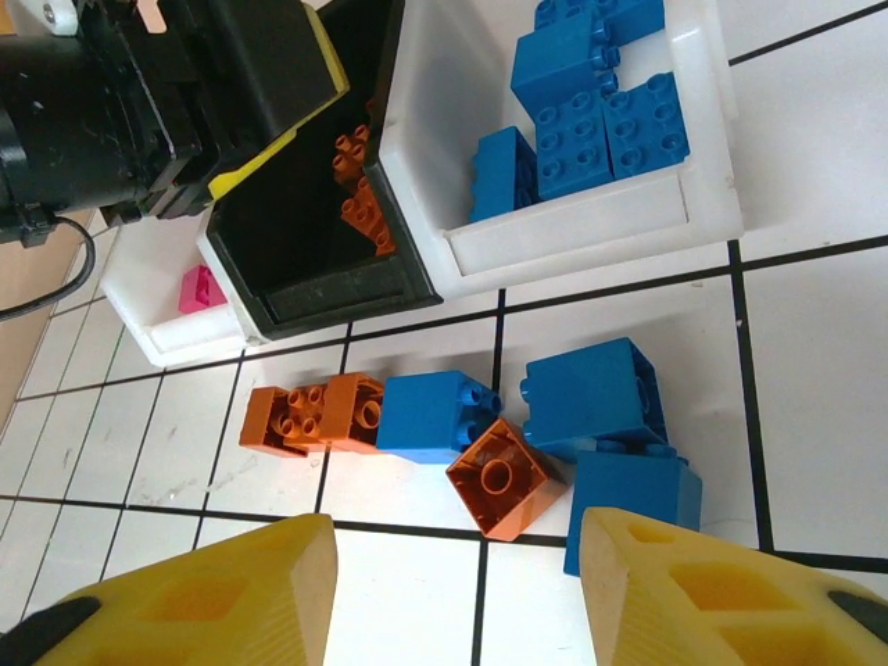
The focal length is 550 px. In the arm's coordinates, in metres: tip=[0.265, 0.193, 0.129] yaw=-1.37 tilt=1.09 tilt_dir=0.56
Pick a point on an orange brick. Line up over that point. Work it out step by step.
Orange brick: pixel (507, 482)
Where the gripper would land: (662, 588)
Gap right in the image ≈ -0.045 m
Gap up in the image ≈ 0.039 m
Image right, in the arm's axes = (cos(yaw), sin(yaw)) = (cos(-1.37), sin(-1.37)) = (0.199, -0.980)
Image up, in the arm's axes = (-sin(yaw), cos(yaw)) = (0.980, 0.199)
Move = gap right * image right + gap up * image up = -0.045 * (0.199, -0.980) + 0.039 * (0.980, 0.199) = (0.029, 0.052) m
Target = tip + move = (0.265, 0.193) + (0.029, 0.052) = (0.294, 0.245) m
Length of the move = sqrt(0.029^2 + 0.052^2) = 0.060 m
Lined up to begin with (within 0.02 m)? 0.060 >= 0.02, so no
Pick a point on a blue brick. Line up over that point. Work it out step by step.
Blue brick: pixel (436, 412)
Where the gripper would land: (662, 588)
Gap right in the image ≈ -0.065 m
Gap up in the image ≈ 0.066 m
Image right, in the arm's axes = (cos(yaw), sin(yaw)) = (cos(-1.37), sin(-1.37)) = (0.199, -0.980)
Image up, in the arm's axes = (-sin(yaw), cos(yaw)) = (0.980, 0.199)
Move = gap right * image right + gap up * image up = -0.065 * (0.199, -0.980) + 0.066 * (0.980, 0.199) = (0.052, 0.077) m
Target = tip + move = (0.265, 0.193) + (0.052, 0.077) = (0.317, 0.270) m
Length of the move = sqrt(0.052^2 + 0.077^2) = 0.093 m
Lined up to begin with (within 0.02 m)? 0.093 >= 0.02, so no
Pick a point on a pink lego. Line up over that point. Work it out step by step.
Pink lego: pixel (201, 292)
Where the gripper would land: (662, 588)
Gap right in the image ≈ -0.257 m
Gap up in the image ≈ 0.198 m
Image right, in the arm's axes = (cos(yaw), sin(yaw)) = (cos(-1.37), sin(-1.37)) = (0.199, -0.980)
Image up, in the arm's axes = (-sin(yaw), cos(yaw)) = (0.980, 0.199)
Move = gap right * image right + gap up * image up = -0.257 * (0.199, -0.980) + 0.198 * (0.980, 0.199) = (0.143, 0.291) m
Target = tip + move = (0.265, 0.193) + (0.143, 0.291) = (0.408, 0.484) m
Length of the move = sqrt(0.143^2 + 0.291^2) = 0.324 m
Lined up to begin with (within 0.02 m)? 0.324 >= 0.02, so no
